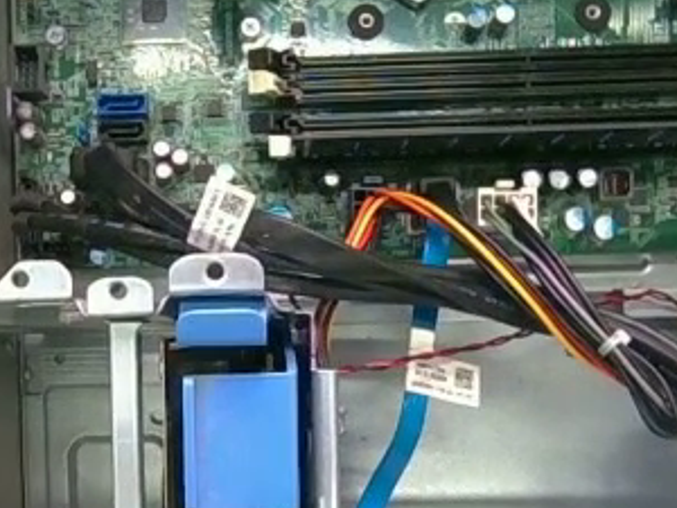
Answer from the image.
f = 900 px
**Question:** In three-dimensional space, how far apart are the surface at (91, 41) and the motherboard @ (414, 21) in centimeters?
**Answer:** about 11 cm

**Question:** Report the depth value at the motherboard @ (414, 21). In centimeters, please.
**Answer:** about 32 cm

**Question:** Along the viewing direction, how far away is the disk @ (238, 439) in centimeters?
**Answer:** about 16 cm

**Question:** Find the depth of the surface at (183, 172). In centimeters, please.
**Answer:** about 31 cm

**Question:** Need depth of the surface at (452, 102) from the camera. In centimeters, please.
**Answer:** about 31 cm

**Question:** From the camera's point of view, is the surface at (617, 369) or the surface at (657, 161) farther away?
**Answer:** the surface at (657, 161)

